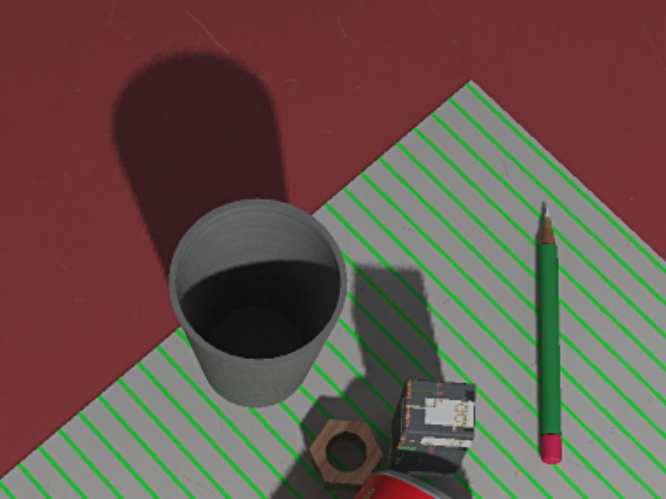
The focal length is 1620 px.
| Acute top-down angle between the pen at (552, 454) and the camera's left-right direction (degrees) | 88° |
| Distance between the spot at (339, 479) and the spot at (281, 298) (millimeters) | 98 mm |
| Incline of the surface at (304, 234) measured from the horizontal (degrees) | 83° |
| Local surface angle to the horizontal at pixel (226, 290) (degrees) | 83° |
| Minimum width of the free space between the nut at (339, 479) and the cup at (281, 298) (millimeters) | 24 mm |
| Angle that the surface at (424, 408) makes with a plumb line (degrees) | 90° |
